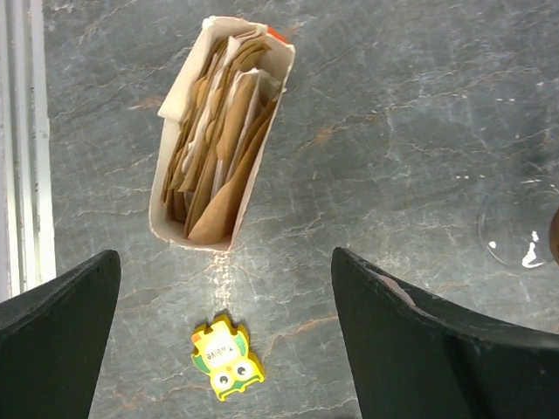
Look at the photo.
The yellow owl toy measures 5.1 centimetres across.
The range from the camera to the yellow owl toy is 35.1 centimetres.
